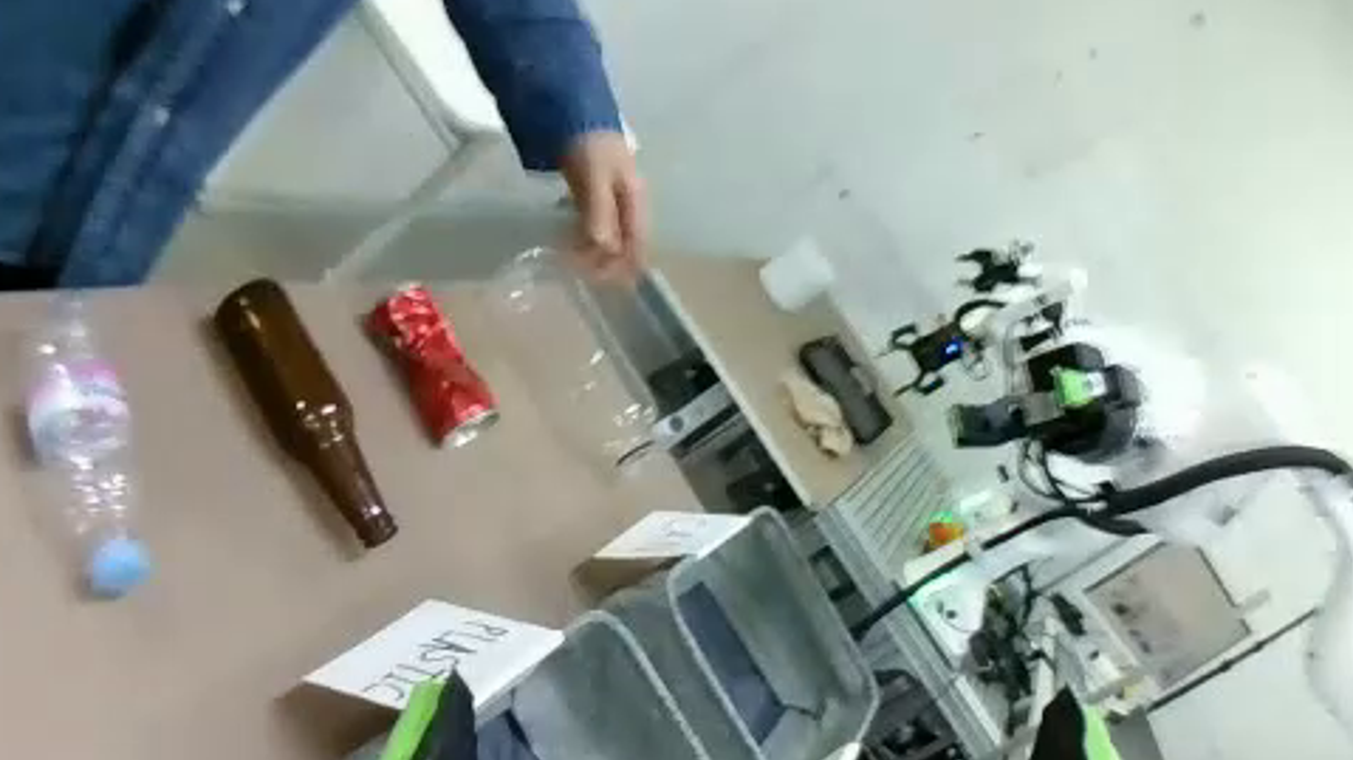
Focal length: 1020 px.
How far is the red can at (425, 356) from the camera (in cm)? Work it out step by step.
Physical size ≈ 12.8 cm
Endpoints: (390, 298), (474, 436)
Size in the image = √((474 - 390)² + (436 - 298)²) = 162 px
Distance = focal length × physical size / size in the image = 1020 × 12.8 / 162 = 80.6 cm
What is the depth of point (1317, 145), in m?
2.785
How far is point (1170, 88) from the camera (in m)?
2.946
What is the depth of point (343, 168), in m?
2.497
